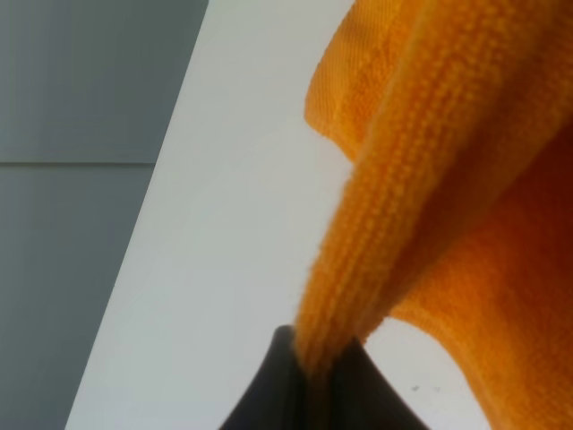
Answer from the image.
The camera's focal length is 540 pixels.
1. Need depth of point x=16, y=55 from the camera.
[A] 15.1 inches
[B] 7.6 inches
A
2. Need depth of point x=176, y=293 from the camera.
[A] 1.5 inches
[B] 11.4 inches
[C] 2.9 inches
[D] 5.8 inches
B
3. Need depth of point x=379, y=349 from the camera.
[A] 8.1 inches
[B] 13.9 inches
A
4. Need depth of point x=93, y=65 from the camera.
[A] 16.2 inches
[B] 9.5 inches
A
